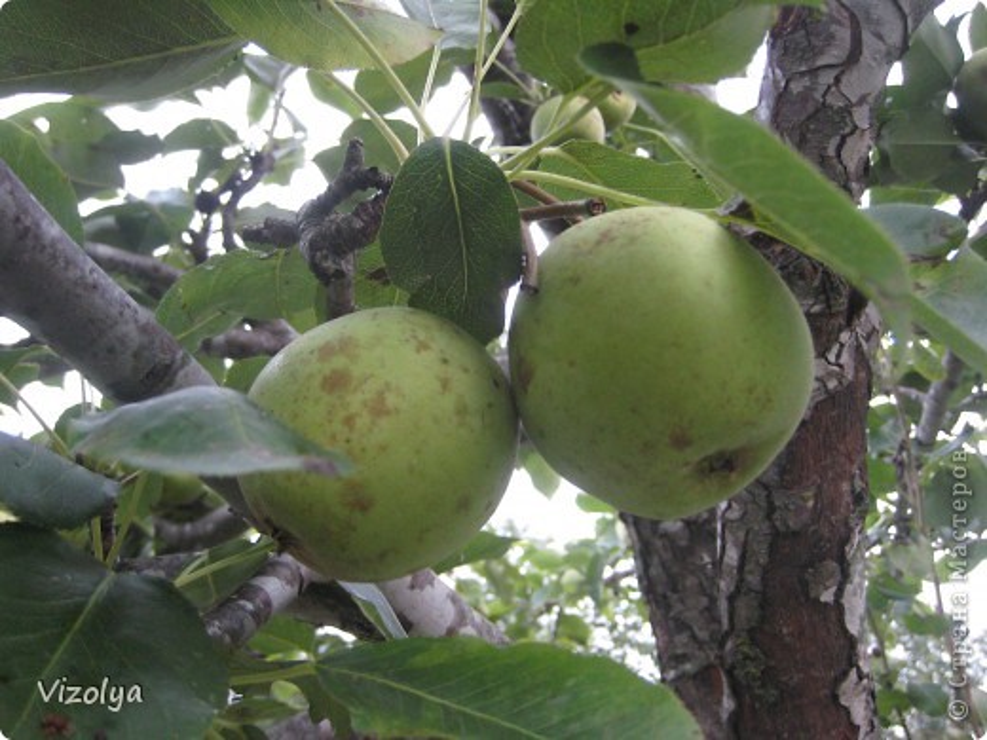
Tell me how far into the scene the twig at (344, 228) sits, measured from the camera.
14.2 inches
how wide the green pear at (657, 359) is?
2.5 inches
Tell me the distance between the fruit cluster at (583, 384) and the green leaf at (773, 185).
2.5 inches
